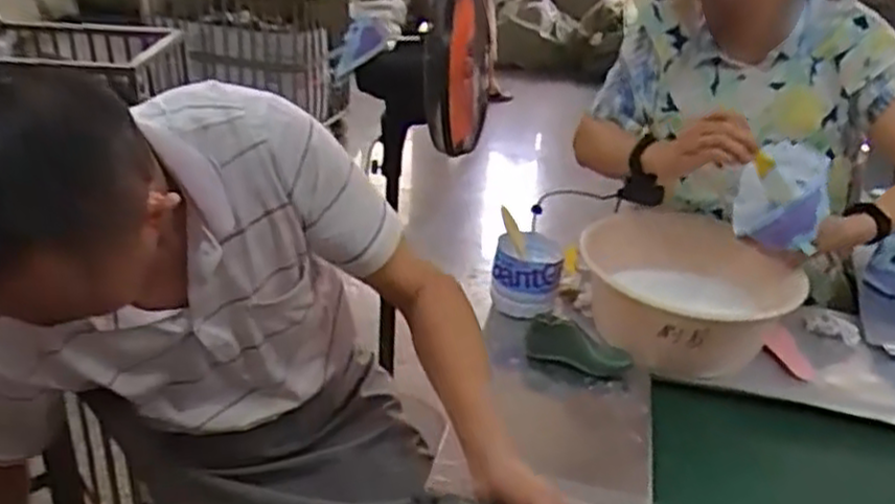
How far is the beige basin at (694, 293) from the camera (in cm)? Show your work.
Endpoints: (591, 292), (809, 292)
Real span ≈ 31.7 cm
Span in the image = 809 - 591 = 218 px
Focal length ≈ 790 px
Depth = focal length · real span / span in the image = 790 · 31.7 / 218 = 114.9 cm
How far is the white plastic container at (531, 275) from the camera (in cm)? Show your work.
Endpoints: (526, 231), (526, 319)
Real span ≈ 13.3 cm
Span in the image = 319 - 231 = 88 px
Depth = focal length · real span / span in the image = 790 · 13.3 / 88 = 119.4 cm
